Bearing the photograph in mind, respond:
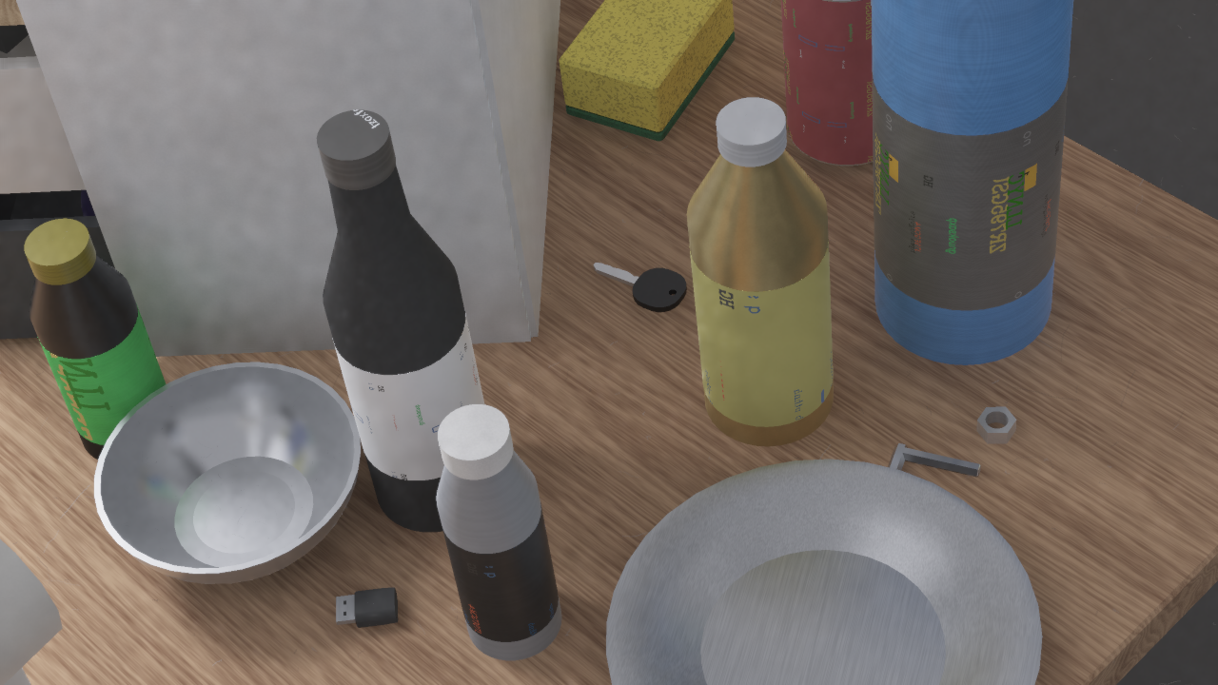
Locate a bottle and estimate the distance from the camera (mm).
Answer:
(761,283), 1025 mm

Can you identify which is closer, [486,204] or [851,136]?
[486,204]

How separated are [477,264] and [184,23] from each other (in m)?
0.195

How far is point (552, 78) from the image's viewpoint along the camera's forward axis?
50.63 inches

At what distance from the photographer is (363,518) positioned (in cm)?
110.6

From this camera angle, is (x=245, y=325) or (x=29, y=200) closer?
(x=245, y=325)

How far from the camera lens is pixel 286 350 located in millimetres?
1182

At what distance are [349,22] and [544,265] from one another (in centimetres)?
23.0

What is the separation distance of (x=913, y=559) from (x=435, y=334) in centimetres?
24.2

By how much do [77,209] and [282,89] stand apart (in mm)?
254

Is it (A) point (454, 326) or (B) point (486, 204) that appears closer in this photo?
(A) point (454, 326)

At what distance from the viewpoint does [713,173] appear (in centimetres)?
101.7

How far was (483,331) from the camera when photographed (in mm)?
1166

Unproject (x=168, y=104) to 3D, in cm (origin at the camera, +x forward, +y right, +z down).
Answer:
(105.5, -20.1, -10.9)

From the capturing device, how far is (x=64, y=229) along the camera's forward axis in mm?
1063

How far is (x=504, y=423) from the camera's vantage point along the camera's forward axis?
95.7 cm

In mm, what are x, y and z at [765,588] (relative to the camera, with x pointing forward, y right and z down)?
(1052, 71, 112)

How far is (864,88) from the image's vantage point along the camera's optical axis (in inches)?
46.72

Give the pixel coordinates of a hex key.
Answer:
[932, 460]
